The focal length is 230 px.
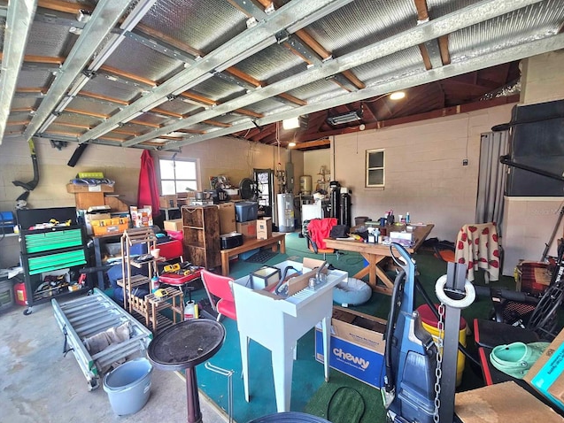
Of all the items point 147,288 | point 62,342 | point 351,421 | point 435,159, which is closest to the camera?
point 351,421

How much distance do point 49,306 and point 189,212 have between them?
2.19 m

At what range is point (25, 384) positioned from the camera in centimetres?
188

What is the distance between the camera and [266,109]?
9.37ft

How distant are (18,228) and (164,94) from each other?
9.84ft

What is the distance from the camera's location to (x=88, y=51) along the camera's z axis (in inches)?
57.0

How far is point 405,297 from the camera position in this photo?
1234mm

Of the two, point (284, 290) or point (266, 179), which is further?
point (266, 179)

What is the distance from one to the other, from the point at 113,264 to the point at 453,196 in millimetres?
6863

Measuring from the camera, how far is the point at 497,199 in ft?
16.3

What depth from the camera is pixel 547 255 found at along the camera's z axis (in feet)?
10.5

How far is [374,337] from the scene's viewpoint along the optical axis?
167 centimetres

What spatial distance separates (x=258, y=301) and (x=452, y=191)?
580 centimetres

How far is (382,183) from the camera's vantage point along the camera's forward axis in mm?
6364

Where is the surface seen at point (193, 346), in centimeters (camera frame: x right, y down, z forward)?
(-48, 73, 126)

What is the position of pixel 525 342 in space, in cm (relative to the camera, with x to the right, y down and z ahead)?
(168, 91, 162)

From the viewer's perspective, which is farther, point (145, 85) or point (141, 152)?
point (141, 152)

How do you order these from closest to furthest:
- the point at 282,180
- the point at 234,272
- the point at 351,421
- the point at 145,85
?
the point at 351,421 < the point at 145,85 < the point at 234,272 < the point at 282,180

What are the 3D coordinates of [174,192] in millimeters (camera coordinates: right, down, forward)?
(-2568, -453, 5571)

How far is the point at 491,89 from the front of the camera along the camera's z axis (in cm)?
492

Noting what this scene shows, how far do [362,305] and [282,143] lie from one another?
257 inches

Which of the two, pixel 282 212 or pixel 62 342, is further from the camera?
pixel 282 212

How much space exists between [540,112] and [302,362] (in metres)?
4.24
